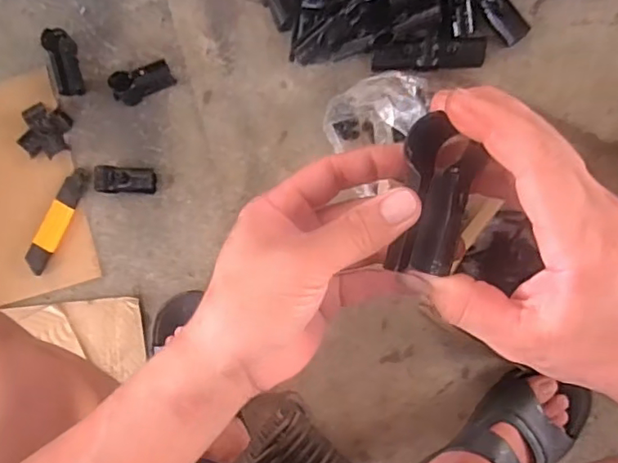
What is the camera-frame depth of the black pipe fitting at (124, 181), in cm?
72.5
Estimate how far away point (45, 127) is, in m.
0.73
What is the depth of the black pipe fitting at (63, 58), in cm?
73.3
